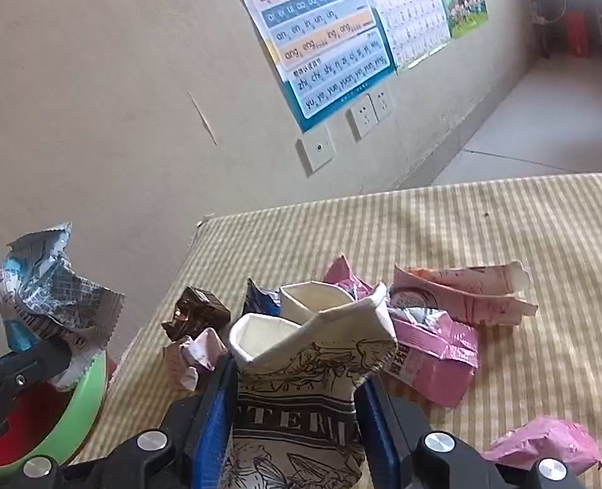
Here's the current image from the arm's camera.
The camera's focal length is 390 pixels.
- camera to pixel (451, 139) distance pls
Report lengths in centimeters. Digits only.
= 124.3
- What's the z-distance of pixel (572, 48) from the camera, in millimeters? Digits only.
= 1660
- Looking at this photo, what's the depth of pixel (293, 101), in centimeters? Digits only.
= 79.4
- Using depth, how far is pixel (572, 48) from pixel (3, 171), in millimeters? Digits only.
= 2606
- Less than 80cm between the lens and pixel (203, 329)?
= yes
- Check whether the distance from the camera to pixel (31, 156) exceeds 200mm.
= yes
